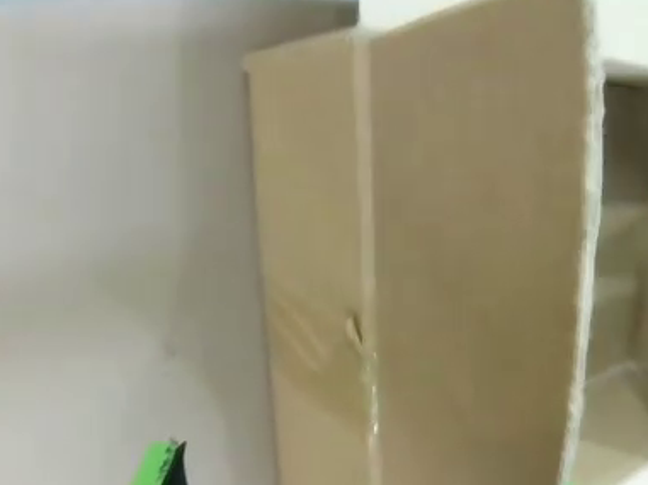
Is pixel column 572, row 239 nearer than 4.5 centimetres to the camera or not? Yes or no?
No.

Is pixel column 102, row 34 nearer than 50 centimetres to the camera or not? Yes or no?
Yes.

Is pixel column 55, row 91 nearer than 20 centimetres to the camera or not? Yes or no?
No.

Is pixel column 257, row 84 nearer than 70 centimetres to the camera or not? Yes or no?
Yes.

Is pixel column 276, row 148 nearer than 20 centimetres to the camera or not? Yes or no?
No.

